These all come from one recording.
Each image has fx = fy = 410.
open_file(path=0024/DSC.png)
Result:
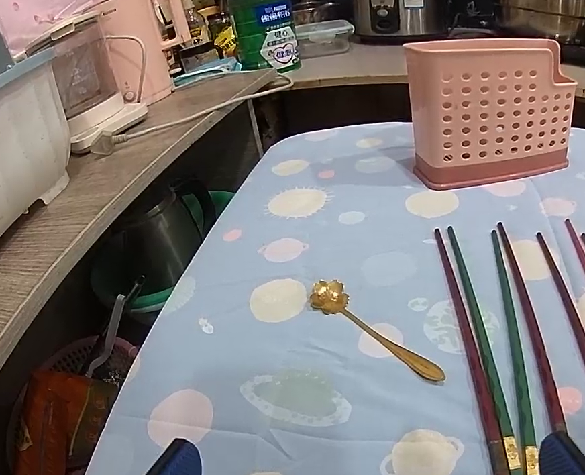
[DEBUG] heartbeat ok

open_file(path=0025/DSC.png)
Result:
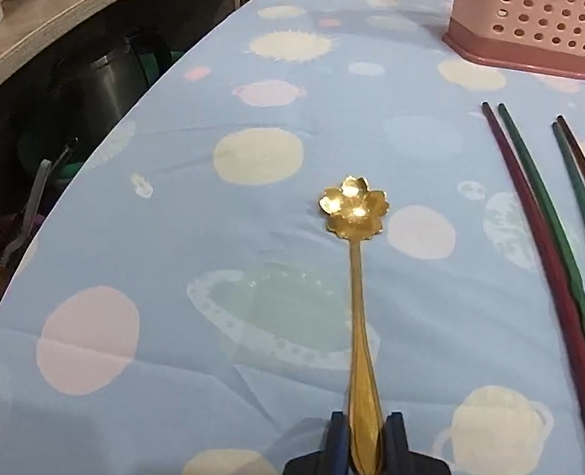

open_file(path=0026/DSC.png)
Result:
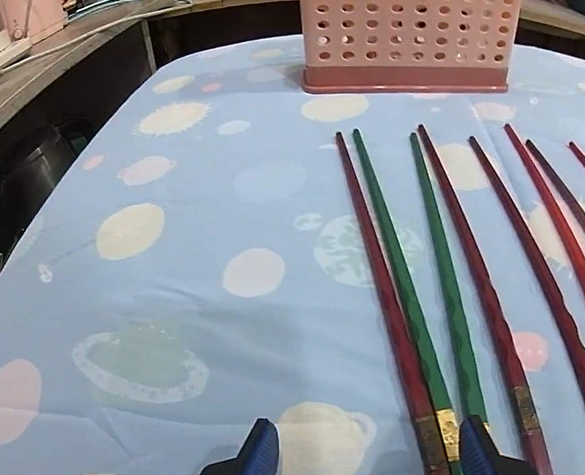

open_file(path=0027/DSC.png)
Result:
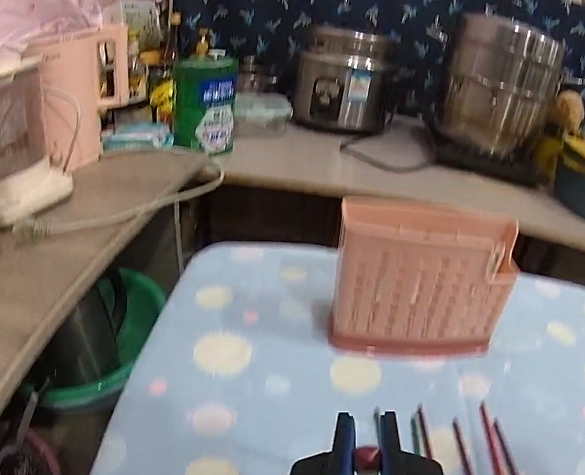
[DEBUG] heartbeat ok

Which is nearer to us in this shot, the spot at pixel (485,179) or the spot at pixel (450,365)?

the spot at pixel (450,365)

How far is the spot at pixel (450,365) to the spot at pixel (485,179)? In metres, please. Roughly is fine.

0.59 metres

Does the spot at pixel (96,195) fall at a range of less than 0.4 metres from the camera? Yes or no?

no

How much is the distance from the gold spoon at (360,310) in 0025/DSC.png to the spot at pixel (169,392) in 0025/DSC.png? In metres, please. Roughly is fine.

0.07 metres

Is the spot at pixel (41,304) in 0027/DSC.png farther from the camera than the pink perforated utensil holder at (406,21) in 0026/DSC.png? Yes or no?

yes

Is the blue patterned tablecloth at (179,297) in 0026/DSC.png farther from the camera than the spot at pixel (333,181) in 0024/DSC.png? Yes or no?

no

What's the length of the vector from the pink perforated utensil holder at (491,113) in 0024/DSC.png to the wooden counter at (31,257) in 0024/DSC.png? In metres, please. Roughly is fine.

0.46 metres

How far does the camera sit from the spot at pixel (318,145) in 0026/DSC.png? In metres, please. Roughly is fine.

0.27 metres

